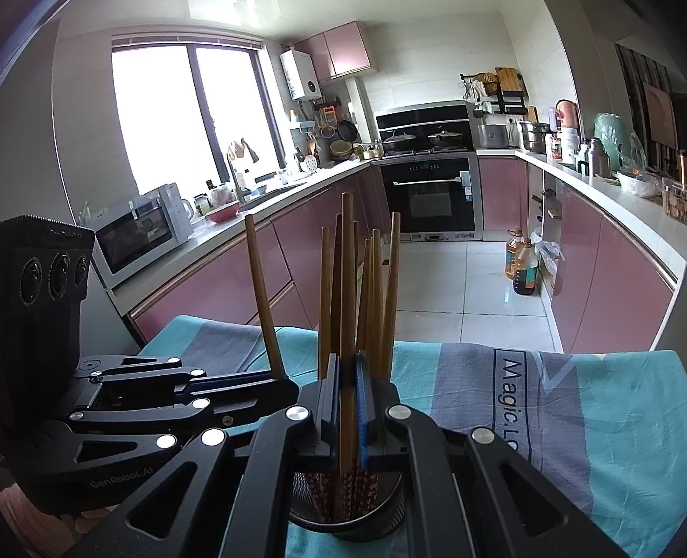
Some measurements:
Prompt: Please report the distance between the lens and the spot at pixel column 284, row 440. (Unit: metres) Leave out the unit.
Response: 0.064

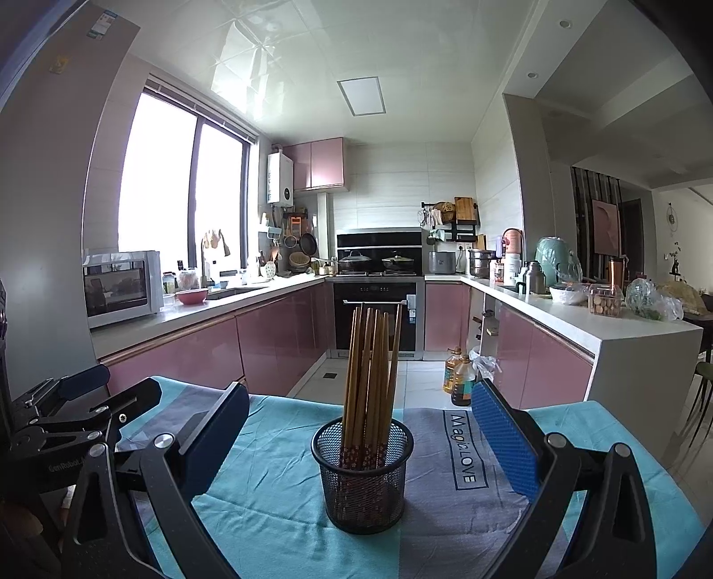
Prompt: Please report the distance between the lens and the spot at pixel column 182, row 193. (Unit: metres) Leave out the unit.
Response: 1.503

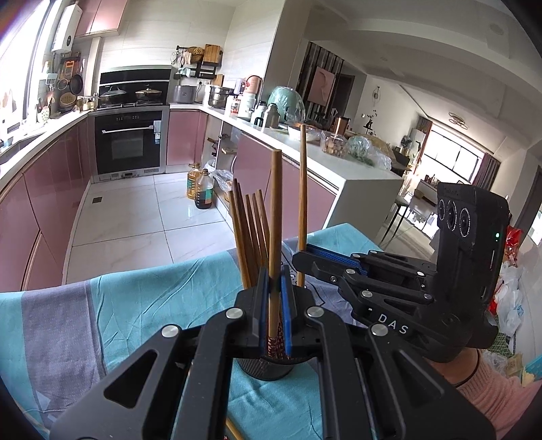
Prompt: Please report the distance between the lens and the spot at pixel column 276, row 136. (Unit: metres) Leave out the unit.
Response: 1.002

